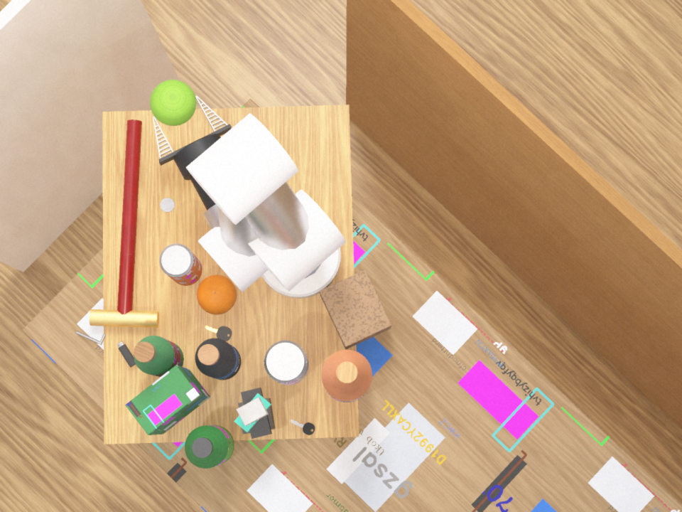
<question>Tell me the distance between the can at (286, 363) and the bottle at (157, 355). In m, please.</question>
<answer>0.20 metres</answer>
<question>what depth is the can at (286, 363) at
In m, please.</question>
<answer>2.00 metres</answer>
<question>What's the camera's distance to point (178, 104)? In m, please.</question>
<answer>1.98 metres</answer>
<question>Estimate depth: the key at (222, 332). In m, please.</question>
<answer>2.12 metres</answer>
